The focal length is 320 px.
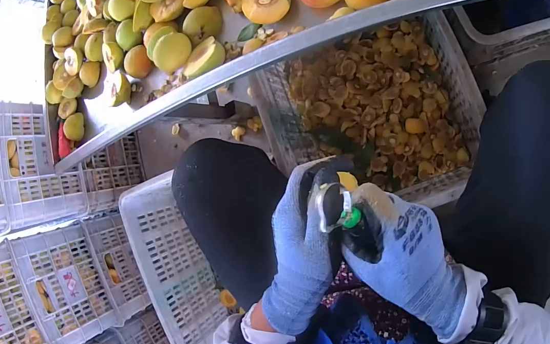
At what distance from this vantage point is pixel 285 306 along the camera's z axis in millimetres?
272

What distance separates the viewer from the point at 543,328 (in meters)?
0.200

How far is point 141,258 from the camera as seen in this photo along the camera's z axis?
74.4 cm

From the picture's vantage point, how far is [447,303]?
0.738 ft

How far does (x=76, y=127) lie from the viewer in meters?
0.562

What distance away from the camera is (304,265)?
0.847 ft

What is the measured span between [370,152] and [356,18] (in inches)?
15.35

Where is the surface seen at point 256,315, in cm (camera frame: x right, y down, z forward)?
(-2.0, 14.2, 29.3)

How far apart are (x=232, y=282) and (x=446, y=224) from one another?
1.014 ft

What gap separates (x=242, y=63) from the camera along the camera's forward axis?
1.201 feet

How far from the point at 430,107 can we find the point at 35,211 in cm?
99.1

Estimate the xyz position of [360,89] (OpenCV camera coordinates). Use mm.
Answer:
(179, -176, 635)

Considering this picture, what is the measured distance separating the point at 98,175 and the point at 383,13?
0.906 m

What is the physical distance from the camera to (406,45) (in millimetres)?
563

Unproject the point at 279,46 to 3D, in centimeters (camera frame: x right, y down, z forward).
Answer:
(0.4, -14.6, 34.7)

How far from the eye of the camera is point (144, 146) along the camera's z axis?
3.441ft
